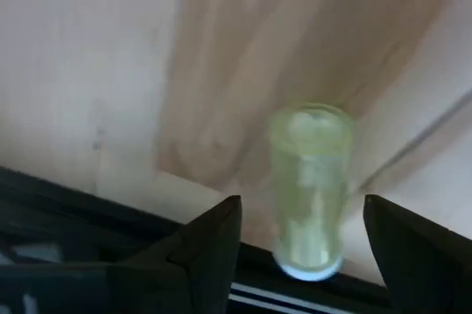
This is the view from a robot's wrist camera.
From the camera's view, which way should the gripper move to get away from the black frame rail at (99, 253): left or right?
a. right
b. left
a
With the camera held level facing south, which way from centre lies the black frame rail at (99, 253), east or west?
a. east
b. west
a
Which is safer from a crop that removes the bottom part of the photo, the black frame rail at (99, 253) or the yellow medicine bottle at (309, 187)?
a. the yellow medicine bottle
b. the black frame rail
a
